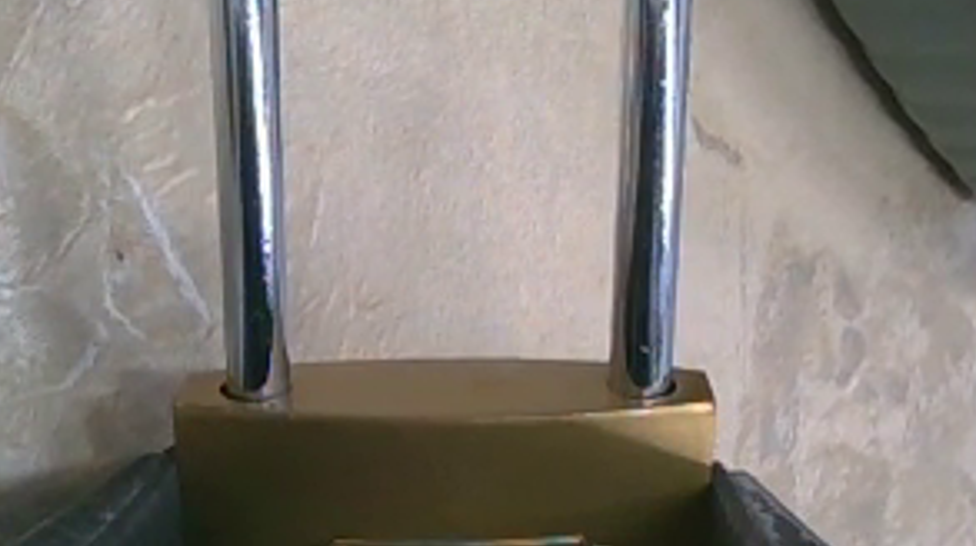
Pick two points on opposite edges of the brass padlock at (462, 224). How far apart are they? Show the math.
True span ≈ 4.6 cm
Edges: (221, 224), (677, 224)
Span in pixels = 677 - 221 = 456 px
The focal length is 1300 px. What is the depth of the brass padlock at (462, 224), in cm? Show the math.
Distance from the camera = focal length * true span / span in pixels = 1300 * 4.6 / 456 = 13.1 cm
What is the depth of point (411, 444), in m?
0.134
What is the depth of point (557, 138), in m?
0.207
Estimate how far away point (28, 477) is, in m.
0.139
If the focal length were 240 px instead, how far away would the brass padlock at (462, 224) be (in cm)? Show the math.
Distance from the camera = focal length * true span / span in pixels = 240 * 4.6 / 456 = 2.4 cm
